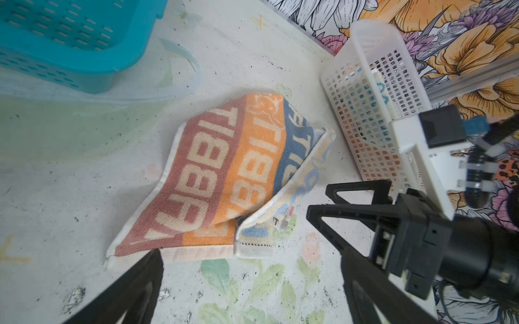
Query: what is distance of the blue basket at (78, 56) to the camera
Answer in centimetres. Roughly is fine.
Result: 10 centimetres
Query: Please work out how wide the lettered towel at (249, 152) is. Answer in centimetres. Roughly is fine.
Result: 16 centimetres
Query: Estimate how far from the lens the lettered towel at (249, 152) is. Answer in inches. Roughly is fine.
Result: 9 inches
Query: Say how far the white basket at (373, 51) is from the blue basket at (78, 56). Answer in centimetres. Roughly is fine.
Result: 58 centimetres
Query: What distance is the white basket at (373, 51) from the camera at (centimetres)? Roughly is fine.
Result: 47 centimetres
